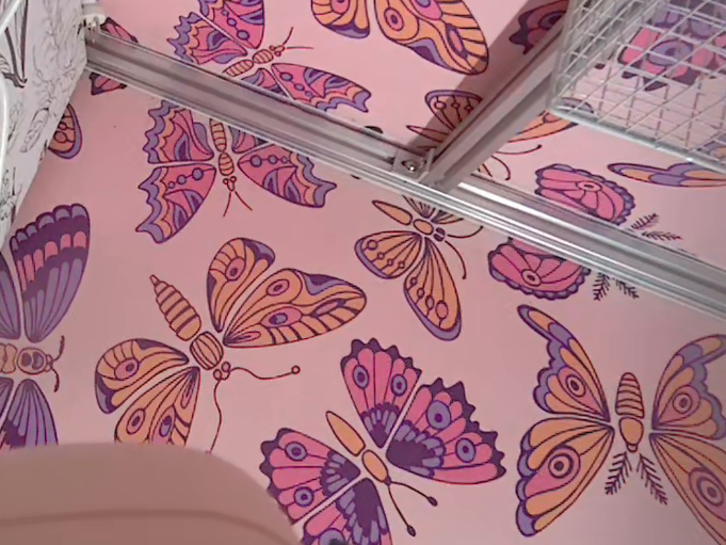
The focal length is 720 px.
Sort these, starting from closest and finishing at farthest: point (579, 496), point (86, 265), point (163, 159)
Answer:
point (86, 265), point (163, 159), point (579, 496)

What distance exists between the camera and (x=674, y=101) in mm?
706

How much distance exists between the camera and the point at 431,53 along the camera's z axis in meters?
0.69

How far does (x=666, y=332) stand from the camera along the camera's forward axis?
92.7cm

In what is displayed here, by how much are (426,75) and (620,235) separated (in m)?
0.31

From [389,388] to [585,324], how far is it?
0.22 meters

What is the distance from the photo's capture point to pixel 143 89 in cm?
79.8

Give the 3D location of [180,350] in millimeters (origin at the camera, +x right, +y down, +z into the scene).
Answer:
(-187, 78, 752)

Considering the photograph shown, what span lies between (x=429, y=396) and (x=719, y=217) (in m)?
0.31

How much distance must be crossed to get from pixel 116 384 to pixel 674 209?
0.57m

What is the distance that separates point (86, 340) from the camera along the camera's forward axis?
0.72 metres

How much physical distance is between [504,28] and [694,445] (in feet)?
1.52

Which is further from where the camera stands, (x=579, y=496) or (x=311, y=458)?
(x=579, y=496)

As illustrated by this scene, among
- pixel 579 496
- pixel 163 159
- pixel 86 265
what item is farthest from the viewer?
pixel 579 496

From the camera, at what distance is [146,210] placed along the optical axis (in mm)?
774

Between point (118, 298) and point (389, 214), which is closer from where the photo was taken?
point (118, 298)

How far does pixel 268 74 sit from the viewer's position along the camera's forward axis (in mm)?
770

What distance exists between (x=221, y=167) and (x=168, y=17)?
6.83 inches

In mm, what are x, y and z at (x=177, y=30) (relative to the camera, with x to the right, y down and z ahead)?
(-187, -239, 732)

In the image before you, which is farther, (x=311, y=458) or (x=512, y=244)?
(x=512, y=244)

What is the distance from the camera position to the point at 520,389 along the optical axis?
857 millimetres

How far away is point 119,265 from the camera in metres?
0.75

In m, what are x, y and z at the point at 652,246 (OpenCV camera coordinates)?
(0.278, -0.034, 0.930)
